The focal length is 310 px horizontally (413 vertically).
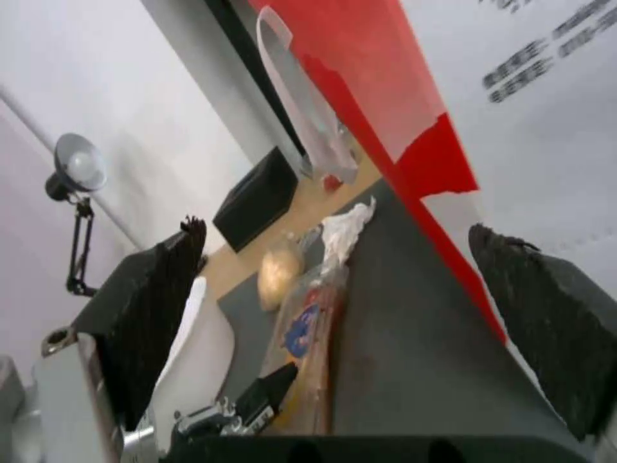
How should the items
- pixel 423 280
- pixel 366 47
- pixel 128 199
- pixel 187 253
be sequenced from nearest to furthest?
pixel 187 253 < pixel 366 47 < pixel 423 280 < pixel 128 199

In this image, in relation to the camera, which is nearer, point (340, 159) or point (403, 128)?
point (403, 128)

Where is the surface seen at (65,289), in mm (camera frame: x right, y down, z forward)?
(-900, 169, 1145)

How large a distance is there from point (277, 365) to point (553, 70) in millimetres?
310

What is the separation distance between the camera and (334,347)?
1.200 feet

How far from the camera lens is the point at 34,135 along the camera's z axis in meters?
1.001

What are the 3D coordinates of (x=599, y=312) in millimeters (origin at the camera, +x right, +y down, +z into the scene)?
(67, 15, 71)

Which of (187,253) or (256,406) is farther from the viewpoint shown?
(256,406)

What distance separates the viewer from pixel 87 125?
94.2 centimetres

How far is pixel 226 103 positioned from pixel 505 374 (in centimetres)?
84.3

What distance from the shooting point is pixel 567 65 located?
0.118m

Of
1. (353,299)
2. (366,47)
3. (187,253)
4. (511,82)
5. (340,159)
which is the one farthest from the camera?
(353,299)

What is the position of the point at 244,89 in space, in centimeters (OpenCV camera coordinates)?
(-20.2, -32.7, 97.7)

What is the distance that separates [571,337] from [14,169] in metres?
1.406

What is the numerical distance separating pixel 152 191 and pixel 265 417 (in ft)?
2.929

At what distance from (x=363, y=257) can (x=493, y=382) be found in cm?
21.9

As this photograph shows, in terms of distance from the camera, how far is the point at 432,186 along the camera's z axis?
0.168 meters

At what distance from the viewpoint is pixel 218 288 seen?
2.637ft

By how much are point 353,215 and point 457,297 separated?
22.7 centimetres

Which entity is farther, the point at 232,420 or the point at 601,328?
the point at 232,420

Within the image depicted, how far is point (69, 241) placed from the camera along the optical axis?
1.137m

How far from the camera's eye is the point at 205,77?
33.53 inches

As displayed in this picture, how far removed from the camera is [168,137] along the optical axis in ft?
2.980
